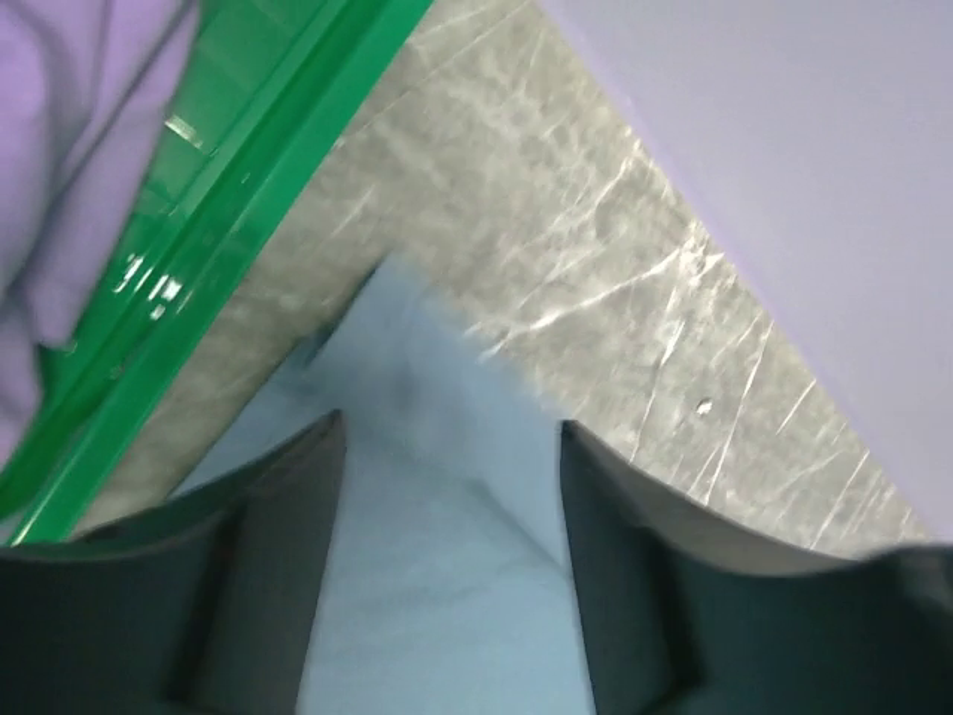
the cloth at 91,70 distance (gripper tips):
14.3 centimetres
